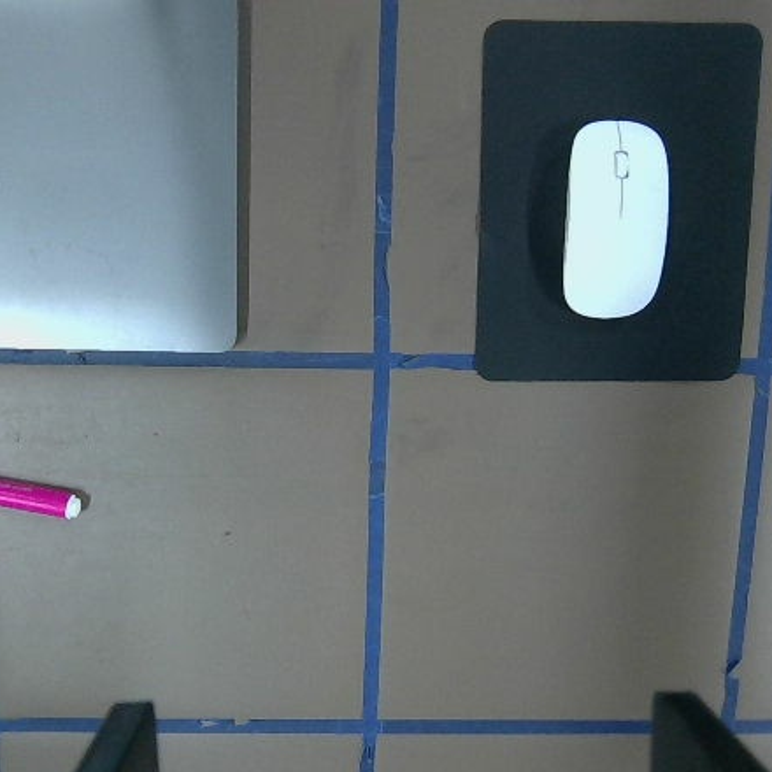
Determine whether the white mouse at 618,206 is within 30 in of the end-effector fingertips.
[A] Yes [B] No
A
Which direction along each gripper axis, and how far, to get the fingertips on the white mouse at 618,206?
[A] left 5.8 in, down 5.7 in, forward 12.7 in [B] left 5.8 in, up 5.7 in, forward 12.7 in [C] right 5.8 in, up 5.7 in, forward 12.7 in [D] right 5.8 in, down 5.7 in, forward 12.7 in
C
